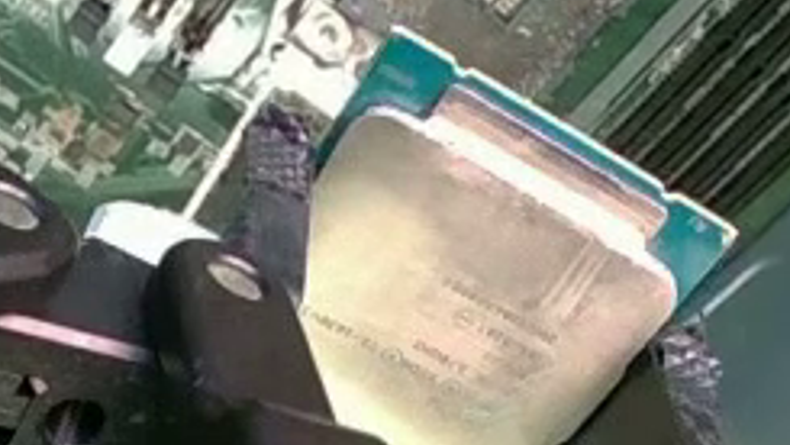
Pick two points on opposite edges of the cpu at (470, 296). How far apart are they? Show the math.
Real span ≈ 4.3 cm
Endpoints: (311, 190), (612, 390)
Span in pixels = sqrt((612 - 311)^2 + (390 - 190)^2) = 361 px
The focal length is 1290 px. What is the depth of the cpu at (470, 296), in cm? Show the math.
Depth = focal length * real span / span in pixels = 1290 * 4.3 / 361 = 15.4 cm
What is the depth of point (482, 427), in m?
0.155
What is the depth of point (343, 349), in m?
0.149
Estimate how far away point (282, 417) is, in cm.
9.1
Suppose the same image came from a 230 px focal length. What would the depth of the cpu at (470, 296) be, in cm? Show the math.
Depth = focal length * real span / span in pixels = 230 * 4.3 / 361 = 2.7 cm
